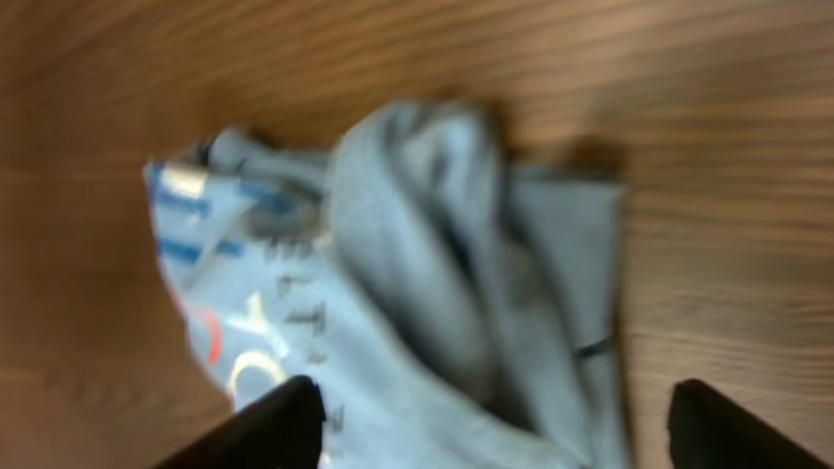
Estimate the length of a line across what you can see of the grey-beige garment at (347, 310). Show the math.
Physical size ≈ 18.1 cm
Opposite edges: (184, 317), (611, 299)
Size in pixels = √((611 - 184)² + (317 - 299)²) = 427 px
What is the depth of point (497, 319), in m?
0.173
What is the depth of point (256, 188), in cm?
20.9
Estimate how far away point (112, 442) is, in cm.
39.4
